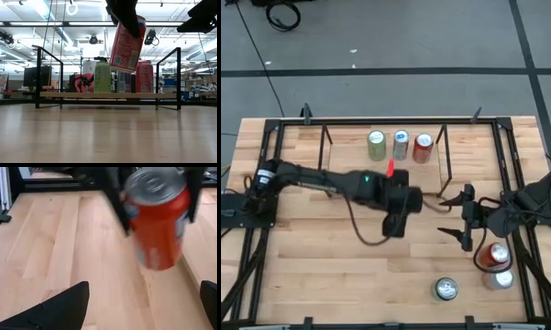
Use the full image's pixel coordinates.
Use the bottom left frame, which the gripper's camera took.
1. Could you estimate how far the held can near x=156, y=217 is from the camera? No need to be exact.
159 mm.
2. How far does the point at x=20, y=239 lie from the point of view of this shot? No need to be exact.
Depth: 454 mm.
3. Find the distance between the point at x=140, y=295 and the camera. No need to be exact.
It's roughly 317 mm from the lens.
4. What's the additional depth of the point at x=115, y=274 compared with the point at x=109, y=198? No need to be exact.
Depth difference is 185 mm.
